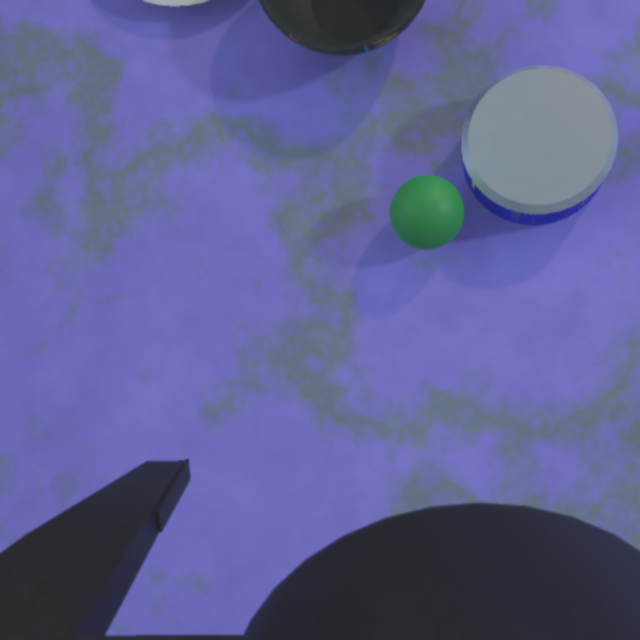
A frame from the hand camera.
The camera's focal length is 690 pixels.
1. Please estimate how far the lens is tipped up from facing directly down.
14°
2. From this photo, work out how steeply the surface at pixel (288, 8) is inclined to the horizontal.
54°
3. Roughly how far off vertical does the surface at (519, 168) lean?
90°
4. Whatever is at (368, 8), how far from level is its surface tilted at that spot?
0°
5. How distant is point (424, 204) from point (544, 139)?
3 inches
